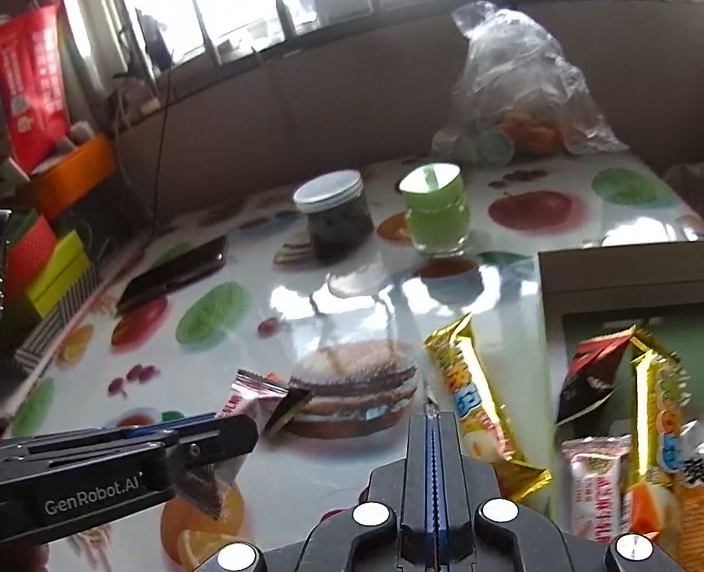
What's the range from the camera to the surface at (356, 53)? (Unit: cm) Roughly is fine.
57 centimetres.
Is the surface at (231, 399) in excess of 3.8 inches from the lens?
Yes.
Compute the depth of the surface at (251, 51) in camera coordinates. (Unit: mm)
605 millimetres.
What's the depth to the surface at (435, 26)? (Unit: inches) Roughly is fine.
21 inches.
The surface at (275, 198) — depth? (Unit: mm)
622 millimetres.
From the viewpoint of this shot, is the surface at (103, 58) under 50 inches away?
Yes.
